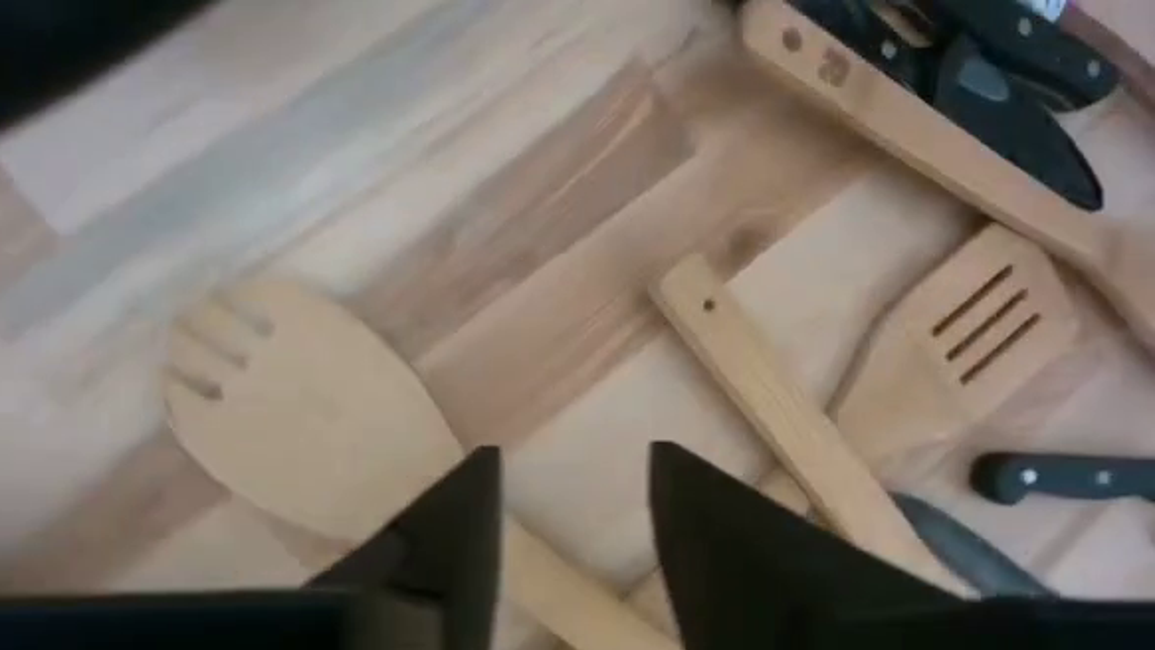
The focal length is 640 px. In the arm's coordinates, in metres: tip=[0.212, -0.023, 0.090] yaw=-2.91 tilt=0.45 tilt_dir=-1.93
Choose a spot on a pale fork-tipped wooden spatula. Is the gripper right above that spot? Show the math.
Pale fork-tipped wooden spatula: at (294, 405)
Spot straight below the gripper: (474, 428)
Offset right in the image ≈ -0.055 m
Offset up in the image ≈ 0.009 m
Image right, in the arm's axes = (cos(yaw), sin(yaw)) = (cos(-2.91), sin(-2.91)) = (-0.973, -0.230)
Image up, in the arm's axes = (-sin(yaw), cos(yaw)) = (0.230, -0.973)
Move = offset right × image right + offset up × image up = -0.055 × (-0.973, -0.230) + 0.009 × (0.230, -0.973) = (0.056, 0.004) m
New position = tip + move = (0.212, -0.023) + (0.056, 0.004) = (0.268, -0.019) m
Distance to move = √(0.056² + 0.004²) = 0.056 m
Lined up (within 0.02 m)? 0.056 ≥ 0.02, so no
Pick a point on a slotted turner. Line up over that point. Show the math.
Slotted turner: at (967, 339)
Spot straight below the gripper: (474, 428)
Offset right in the image ≈ 0.203 m
Offset up in the image ≈ 0.032 m
Image right, in the arm's axes = (cos(yaw), sin(yaw)) = (cos(-2.91), sin(-2.91)) = (-0.973, -0.230)
Image up, in the arm's axes = (-sin(yaw), cos(yaw)) = (0.230, -0.973)
Move = offset right × image right + offset up × image up = 0.203 × (-0.973, -0.230) + 0.032 × (0.230, -0.973) = (-0.190, -0.078) m
New position = tip + move = (0.212, -0.023) + (-0.190, -0.078) = (0.022, -0.101) m
Distance to move = √((-0.190)² + (-0.078)²) = 0.205 m
Already lined up (within 0.02 m)? 0.205 ≥ 0.02, so no
